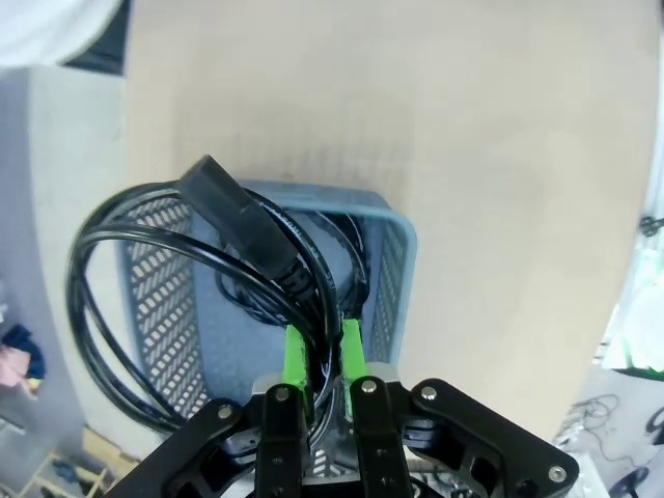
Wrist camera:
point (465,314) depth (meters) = 0.394
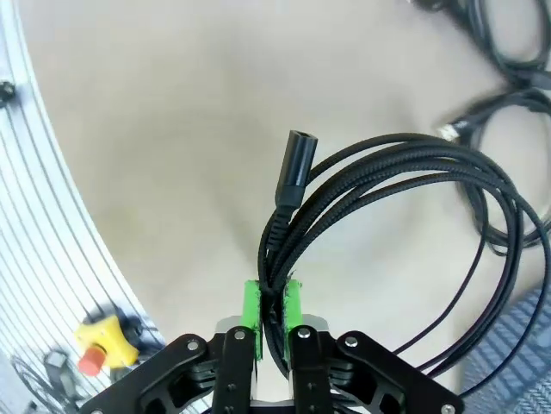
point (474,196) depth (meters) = 0.239
